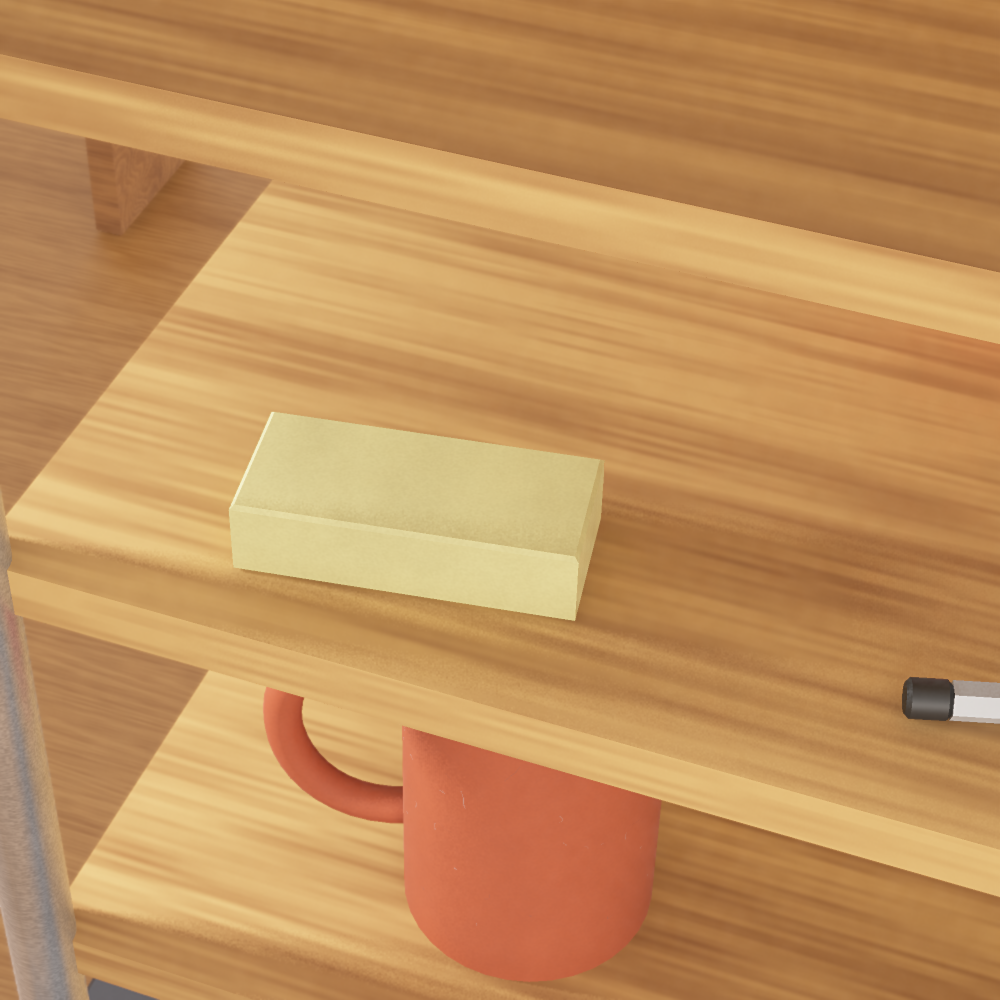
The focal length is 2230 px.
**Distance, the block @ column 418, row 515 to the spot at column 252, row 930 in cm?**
Around 16 centimeters, point to point.

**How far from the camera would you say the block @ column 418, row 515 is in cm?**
Close to 47 centimeters.

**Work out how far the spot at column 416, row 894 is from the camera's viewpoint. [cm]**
Roughly 57 centimeters from the viewpoint.

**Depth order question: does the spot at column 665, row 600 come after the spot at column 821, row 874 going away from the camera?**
no

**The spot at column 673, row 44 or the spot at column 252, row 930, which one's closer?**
Should be the spot at column 673, row 44.

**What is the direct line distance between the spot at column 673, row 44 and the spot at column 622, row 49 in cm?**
My estimate is 1 centimeter.

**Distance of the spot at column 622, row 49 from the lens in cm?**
The spot at column 622, row 49 sits about 40 centimeters away.

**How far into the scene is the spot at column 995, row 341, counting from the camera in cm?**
That's 36 centimeters.

